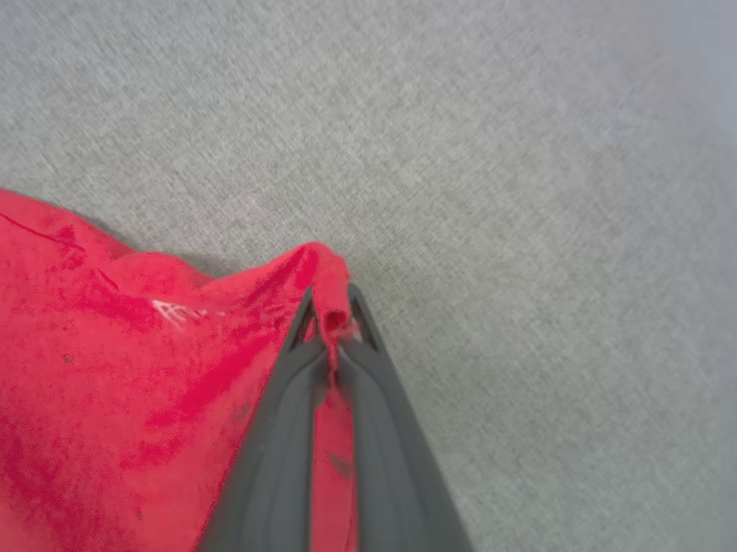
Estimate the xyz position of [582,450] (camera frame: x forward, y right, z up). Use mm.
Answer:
(167, 90, -74)

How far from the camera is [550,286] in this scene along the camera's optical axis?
0.535 ft

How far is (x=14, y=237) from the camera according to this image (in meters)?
0.115

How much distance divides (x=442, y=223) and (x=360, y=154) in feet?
0.138

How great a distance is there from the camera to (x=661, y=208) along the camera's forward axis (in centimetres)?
18.0

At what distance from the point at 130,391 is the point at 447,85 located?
0.168m

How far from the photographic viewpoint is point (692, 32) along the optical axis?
0.196 meters

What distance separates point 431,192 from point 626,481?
0.153m

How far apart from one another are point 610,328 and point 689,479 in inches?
3.36

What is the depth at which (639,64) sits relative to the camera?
184 mm

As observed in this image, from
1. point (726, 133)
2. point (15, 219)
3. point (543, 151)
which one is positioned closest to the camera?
point (15, 219)

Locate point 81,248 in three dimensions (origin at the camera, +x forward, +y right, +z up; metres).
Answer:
(0.118, -0.099, 0.009)

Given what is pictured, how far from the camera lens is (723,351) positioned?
18.9cm

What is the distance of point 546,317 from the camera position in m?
0.163

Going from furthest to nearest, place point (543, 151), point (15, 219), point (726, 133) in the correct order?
1. point (726, 133)
2. point (543, 151)
3. point (15, 219)

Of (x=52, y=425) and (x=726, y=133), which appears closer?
(x=52, y=425)

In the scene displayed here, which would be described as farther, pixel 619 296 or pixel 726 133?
pixel 726 133

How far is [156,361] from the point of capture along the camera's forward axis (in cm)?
12.4

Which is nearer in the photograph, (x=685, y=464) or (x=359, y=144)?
(x=359, y=144)

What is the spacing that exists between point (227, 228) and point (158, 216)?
0.082 feet

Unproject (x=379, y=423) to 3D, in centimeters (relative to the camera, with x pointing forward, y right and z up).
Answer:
(6.6, 0.2, -2.6)

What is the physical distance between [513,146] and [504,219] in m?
0.031

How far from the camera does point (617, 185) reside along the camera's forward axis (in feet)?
0.571
